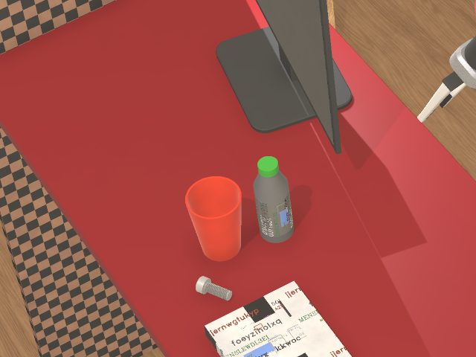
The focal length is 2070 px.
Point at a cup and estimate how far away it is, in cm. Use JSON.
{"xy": [216, 216], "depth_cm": 310.7}
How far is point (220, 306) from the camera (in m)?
3.039
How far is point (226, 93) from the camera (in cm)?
332.6
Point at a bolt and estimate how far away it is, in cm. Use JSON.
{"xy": [212, 288], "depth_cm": 303.9}
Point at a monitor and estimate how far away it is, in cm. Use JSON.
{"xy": [287, 69], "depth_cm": 331.6}
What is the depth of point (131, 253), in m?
3.123
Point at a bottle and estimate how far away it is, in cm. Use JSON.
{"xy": [273, 201], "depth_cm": 303.7}
